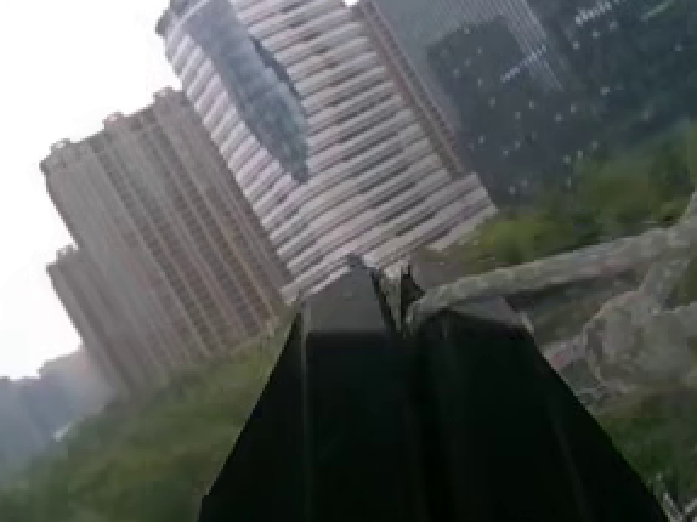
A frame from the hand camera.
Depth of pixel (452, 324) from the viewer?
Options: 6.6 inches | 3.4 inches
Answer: 3.4 inches
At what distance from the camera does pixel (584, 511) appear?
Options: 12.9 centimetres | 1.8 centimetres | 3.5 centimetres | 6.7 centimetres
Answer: 6.7 centimetres
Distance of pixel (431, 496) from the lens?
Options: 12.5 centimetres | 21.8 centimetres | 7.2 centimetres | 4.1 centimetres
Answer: 7.2 centimetres
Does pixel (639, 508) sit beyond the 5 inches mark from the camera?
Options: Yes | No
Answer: No
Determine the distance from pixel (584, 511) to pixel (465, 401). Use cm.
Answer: 1.3 centimetres
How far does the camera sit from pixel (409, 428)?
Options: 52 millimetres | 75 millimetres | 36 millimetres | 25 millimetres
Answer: 75 millimetres
